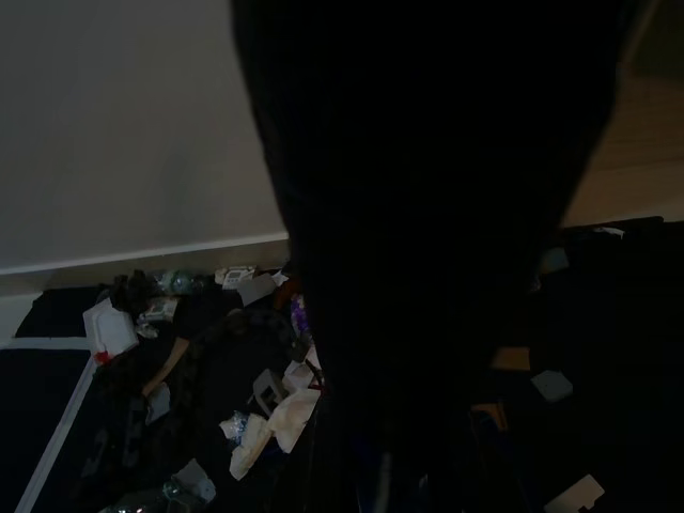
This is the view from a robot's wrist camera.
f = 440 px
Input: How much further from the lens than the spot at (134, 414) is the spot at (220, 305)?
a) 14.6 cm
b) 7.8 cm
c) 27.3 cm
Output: b)
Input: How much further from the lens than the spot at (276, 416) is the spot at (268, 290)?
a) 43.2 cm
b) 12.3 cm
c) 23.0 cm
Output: b)
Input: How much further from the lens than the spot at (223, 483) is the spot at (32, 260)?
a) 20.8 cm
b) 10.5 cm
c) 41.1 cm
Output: a)
